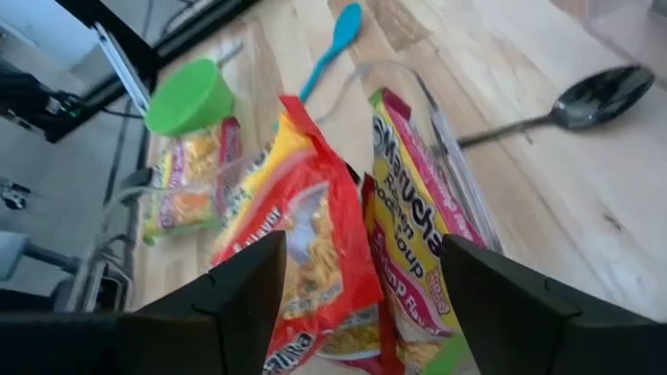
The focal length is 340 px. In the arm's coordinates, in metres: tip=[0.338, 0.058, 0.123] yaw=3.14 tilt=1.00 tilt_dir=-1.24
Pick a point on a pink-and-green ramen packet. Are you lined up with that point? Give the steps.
Pink-and-green ramen packet: at (411, 250)
Spot straight below the gripper: (417, 293)
Gap right in the image ≈ 0.000 m
Gap up in the image ≈ 0.020 m
Image right, in the arm's axes = (cos(yaw), sin(yaw)) = (cos(3.14), sin(3.14)) = (-1.000, 0.002)
Image up, in the arm's axes = (-sin(yaw), cos(yaw)) = (-0.002, -1.000)
Move = gap right × image right + gap up × image up = 0.000 × (-1.000, 0.002) + 0.020 × (-0.002, -1.000) = (0.000, -0.020) m
New position = tip + move = (0.338, 0.058) + (0.000, -0.020) = (0.338, 0.038) m
Length of the move = √(0.000² + (-0.020)²) = 0.02000 m
Lined up (within 0.02 m)? 0.02000 ≥ 0.02, so no
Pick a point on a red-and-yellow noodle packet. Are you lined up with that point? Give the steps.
Red-and-yellow noodle packet: at (312, 240)
Spot straight below the gripper: (417, 293)
Gap right in the image ≈ -0.028 m
Gap up in the image ≈ 0.013 m
Image right, in the arm's axes = (cos(yaw), sin(yaw)) = (cos(3.14), sin(3.14)) = (-1.000, 0.002)
Image up, in the arm's axes = (-sin(yaw), cos(yaw)) = (-0.002, -1.000)
Move = gap right × image right + gap up × image up = -0.028 × (-1.000, 0.002) + 0.013 × (-0.002, -1.000) = (0.028, -0.013) m
New position = tip + move = (0.338, 0.058) + (0.028, -0.013) = (0.366, 0.045) m
Length of the move = √(0.028² + (-0.013)²) = 0.031 m
Lined up (within 0.02 m)? 0.031 ≥ 0.02, so no
